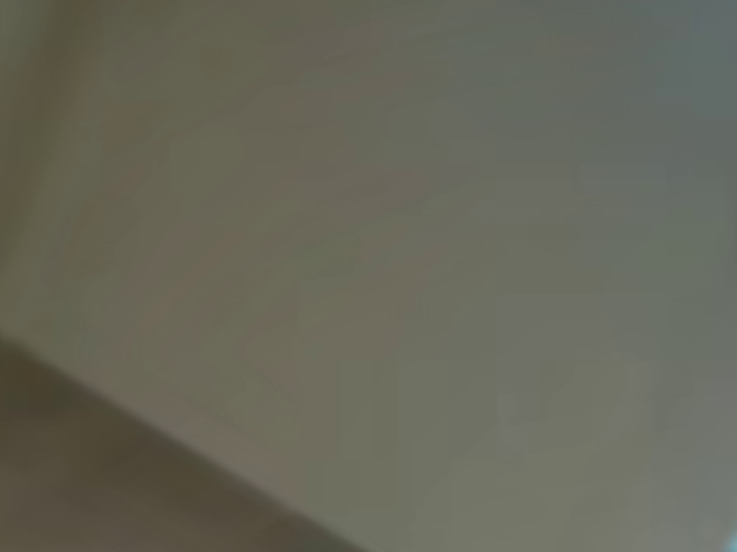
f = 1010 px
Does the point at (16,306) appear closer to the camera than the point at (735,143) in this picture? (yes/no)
no
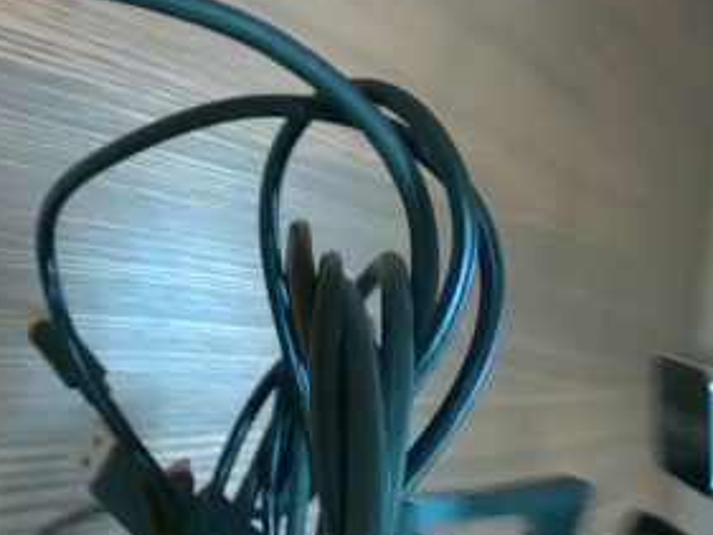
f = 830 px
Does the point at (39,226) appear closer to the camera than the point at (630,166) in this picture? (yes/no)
yes
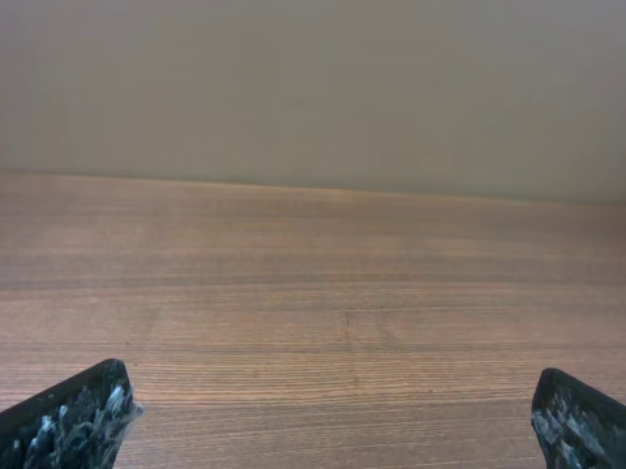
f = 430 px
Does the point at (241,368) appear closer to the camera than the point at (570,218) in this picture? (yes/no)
yes
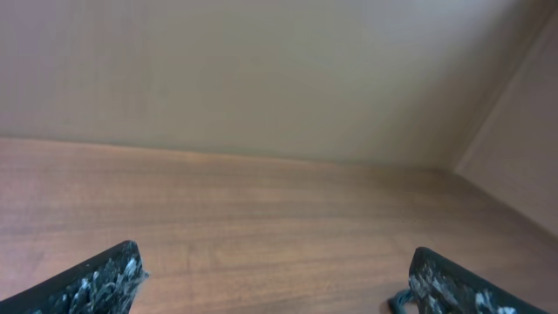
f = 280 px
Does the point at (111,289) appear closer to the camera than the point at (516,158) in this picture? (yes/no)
yes
